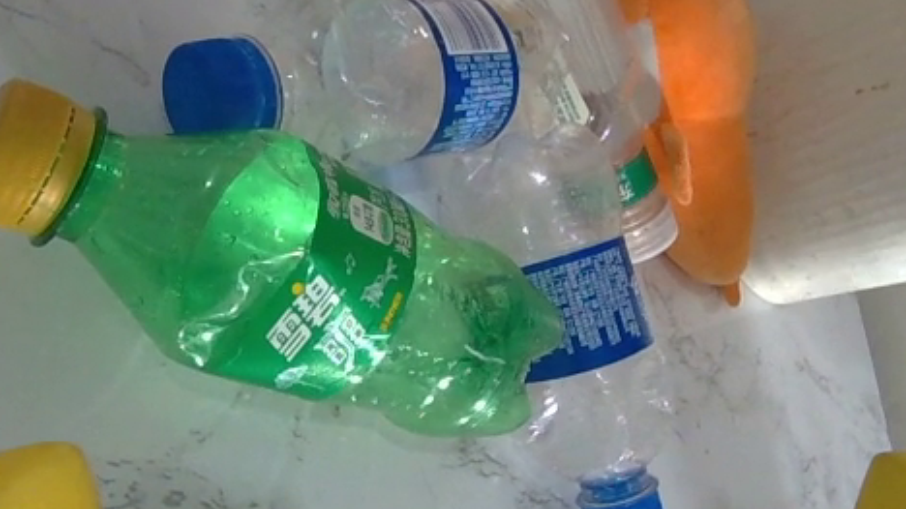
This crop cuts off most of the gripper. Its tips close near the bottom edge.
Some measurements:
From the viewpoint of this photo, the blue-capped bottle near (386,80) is 224 millimeters away.
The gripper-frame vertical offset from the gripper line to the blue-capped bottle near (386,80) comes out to 6 millimeters up.
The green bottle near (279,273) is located 87 millimeters from the end effector's fingertips.
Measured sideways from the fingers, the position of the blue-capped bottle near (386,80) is 28 millimeters left.
